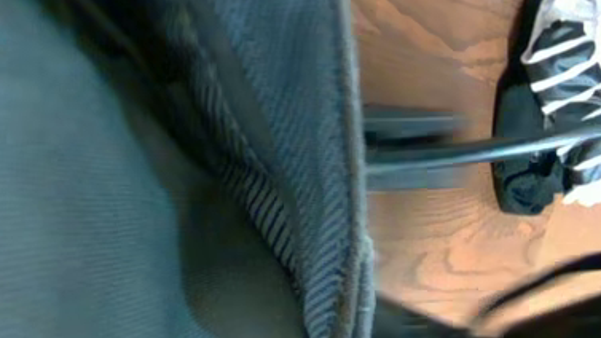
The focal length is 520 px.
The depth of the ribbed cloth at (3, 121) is 176 millimeters.
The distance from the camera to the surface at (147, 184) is 196 millimeters.
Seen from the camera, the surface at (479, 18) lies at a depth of 473 millimeters.
